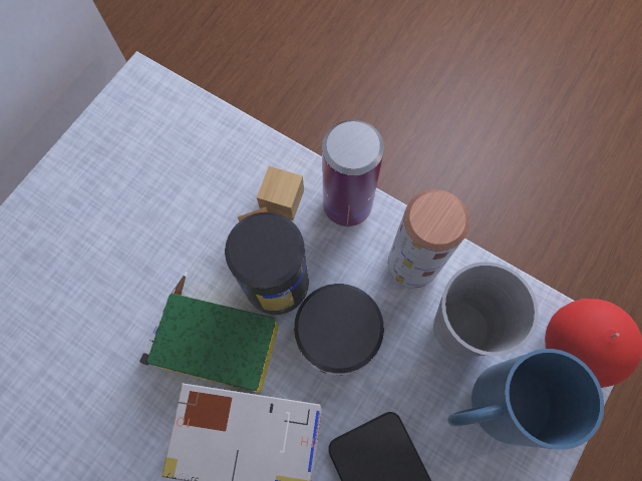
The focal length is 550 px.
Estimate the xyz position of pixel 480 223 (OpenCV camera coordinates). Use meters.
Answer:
(0.437, -0.045, 1.508)

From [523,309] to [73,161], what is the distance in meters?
0.49

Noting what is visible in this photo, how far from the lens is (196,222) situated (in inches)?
23.13

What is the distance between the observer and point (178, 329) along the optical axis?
511mm

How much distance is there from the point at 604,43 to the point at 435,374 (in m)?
1.56

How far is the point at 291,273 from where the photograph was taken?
444mm

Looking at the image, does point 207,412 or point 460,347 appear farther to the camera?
point 460,347

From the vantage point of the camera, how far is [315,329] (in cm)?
51.5

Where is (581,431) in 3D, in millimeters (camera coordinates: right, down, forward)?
(205, 150, 434)

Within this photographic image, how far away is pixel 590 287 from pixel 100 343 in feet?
4.24

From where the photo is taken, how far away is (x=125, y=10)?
174.9 cm

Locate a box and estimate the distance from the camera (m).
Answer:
(241, 437), 0.365 m

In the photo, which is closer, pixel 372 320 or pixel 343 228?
pixel 372 320

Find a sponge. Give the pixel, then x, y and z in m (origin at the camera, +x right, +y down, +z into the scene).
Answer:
[214,343], at (-0.099, 0.095, 0.506)

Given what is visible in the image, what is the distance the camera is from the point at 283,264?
445 mm

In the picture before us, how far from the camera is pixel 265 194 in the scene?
0.56m

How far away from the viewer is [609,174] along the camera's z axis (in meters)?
1.55

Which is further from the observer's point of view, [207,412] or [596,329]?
[596,329]

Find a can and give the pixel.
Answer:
(350, 170)

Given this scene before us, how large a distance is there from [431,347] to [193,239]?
10.61 inches
